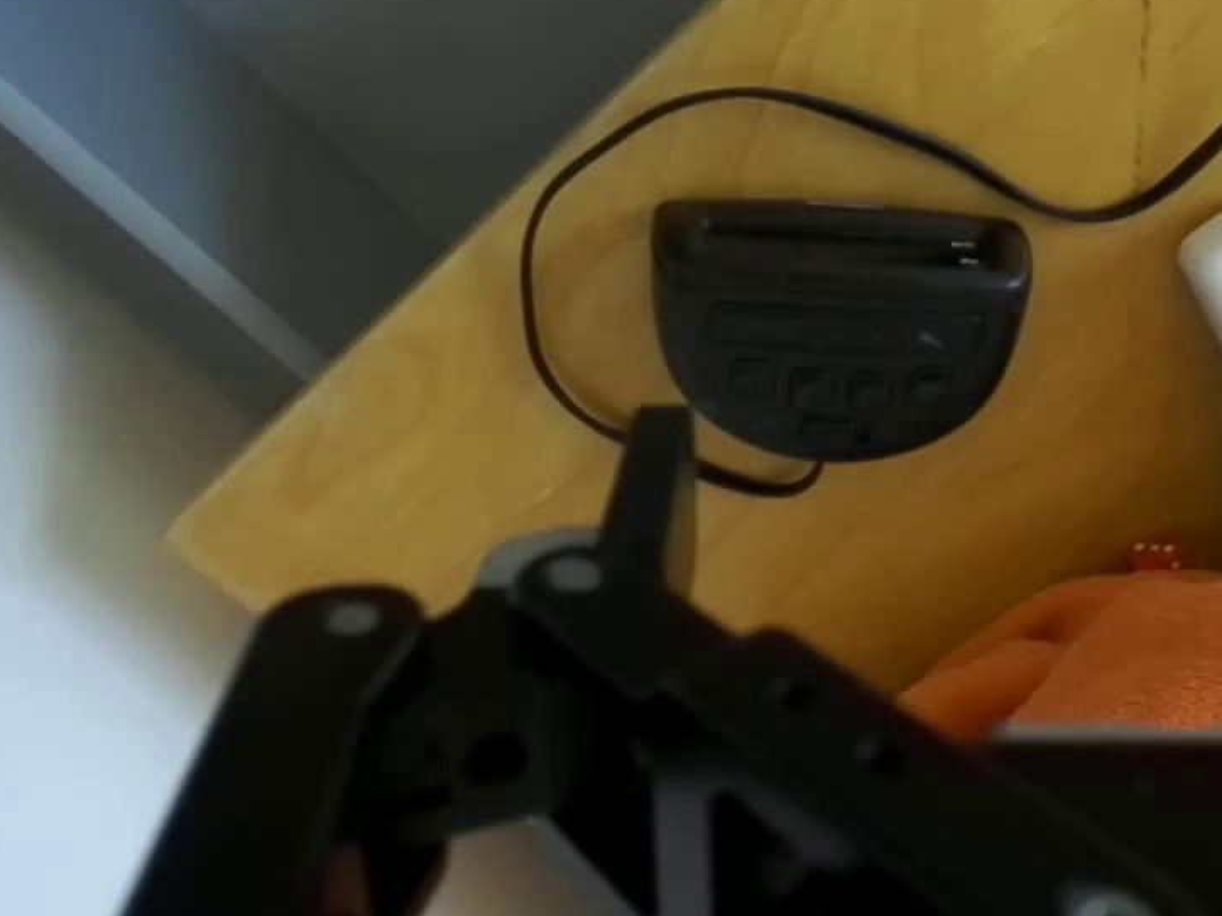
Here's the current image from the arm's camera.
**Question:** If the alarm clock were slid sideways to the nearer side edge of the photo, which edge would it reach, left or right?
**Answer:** Right

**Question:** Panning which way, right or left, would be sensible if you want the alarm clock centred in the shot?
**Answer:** Right

